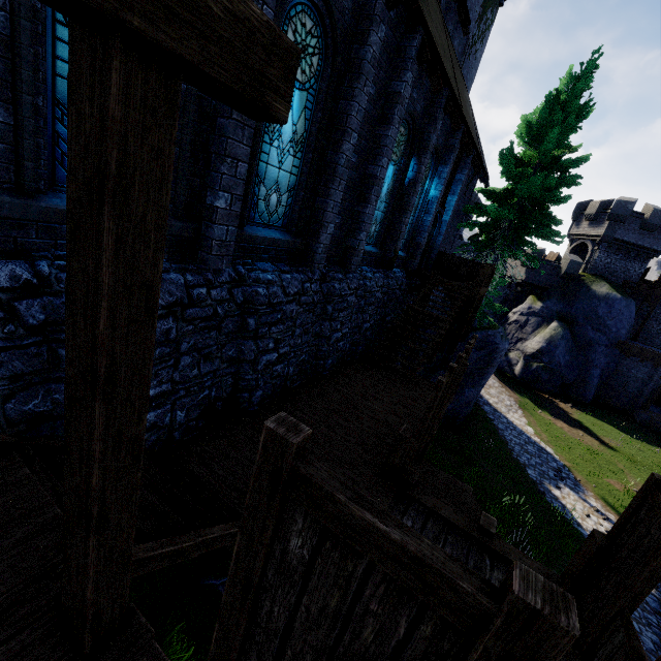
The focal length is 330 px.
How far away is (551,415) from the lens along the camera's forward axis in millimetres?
24703

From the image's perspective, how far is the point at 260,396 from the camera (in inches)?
280

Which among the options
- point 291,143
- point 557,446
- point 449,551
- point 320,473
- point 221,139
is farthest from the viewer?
point 557,446

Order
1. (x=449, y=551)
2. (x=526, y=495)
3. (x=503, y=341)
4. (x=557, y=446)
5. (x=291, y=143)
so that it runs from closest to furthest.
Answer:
(x=449, y=551), (x=291, y=143), (x=526, y=495), (x=503, y=341), (x=557, y=446)

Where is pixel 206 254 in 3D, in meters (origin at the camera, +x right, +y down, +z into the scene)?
(-2.01, -1.22, 5.33)

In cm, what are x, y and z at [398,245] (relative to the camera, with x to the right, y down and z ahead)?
(244, -307, 1191)

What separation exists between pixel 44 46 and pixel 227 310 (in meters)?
3.70

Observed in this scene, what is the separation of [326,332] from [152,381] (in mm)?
4987

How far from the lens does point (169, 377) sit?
5094 millimetres

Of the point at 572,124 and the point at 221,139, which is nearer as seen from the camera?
the point at 221,139

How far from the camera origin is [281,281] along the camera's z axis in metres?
6.99

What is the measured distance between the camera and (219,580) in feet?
18.1

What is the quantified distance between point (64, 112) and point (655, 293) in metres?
41.8

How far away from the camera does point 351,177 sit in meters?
8.48

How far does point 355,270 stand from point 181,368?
6017 millimetres

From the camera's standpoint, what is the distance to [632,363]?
28.8 m

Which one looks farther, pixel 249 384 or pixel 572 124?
pixel 572 124

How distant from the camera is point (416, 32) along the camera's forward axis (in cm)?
780

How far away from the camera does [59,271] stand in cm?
379

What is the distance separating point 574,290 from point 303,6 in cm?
3479

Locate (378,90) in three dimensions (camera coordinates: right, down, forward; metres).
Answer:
(1.16, -5.81, 8.00)

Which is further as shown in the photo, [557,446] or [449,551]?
[557,446]

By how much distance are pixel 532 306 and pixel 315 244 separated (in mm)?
31602
